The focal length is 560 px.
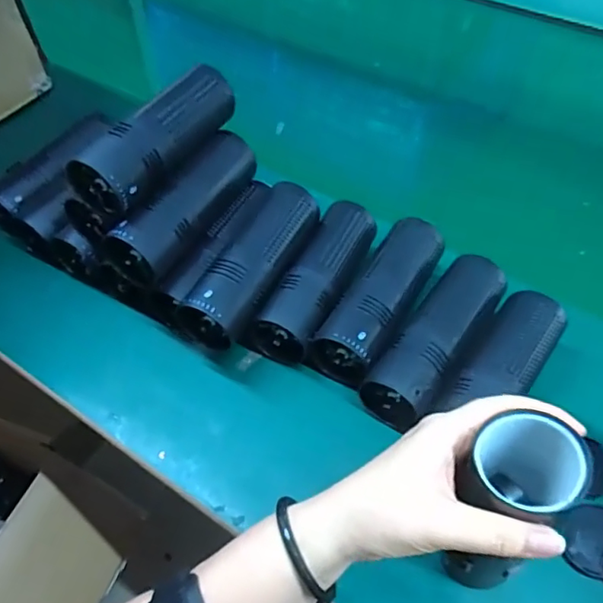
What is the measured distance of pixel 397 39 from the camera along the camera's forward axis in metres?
2.039

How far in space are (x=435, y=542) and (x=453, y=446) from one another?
0.161 feet

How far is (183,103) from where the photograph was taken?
51.2cm

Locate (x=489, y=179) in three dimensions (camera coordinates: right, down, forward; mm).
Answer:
(599, -378, 1862)

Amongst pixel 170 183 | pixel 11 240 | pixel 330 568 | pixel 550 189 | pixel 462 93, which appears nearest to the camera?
pixel 330 568

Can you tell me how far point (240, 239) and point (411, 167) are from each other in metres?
1.731

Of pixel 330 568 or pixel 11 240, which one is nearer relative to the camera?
pixel 330 568

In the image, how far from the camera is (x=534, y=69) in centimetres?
176.1

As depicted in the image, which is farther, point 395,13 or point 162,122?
point 395,13

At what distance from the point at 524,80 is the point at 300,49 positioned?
30.71 inches

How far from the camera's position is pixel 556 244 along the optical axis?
1.739 meters

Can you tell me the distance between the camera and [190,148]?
51.4cm

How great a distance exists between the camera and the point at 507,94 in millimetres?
1828

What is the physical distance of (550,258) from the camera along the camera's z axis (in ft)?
5.789

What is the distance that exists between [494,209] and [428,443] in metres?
1.705

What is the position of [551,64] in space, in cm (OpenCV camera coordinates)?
(71.9, -67.0, 173.0)

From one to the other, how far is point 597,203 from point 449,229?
0.492m

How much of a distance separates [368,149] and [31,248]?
175.8cm

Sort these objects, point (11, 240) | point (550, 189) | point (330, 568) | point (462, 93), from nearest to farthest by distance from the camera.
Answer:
point (330, 568)
point (11, 240)
point (550, 189)
point (462, 93)

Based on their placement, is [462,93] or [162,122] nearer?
[162,122]

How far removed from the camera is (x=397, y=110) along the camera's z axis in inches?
82.16

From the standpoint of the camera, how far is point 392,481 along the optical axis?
0.278 metres

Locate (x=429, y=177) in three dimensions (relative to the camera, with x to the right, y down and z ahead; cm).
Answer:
(45.4, -43.0, 208.5)
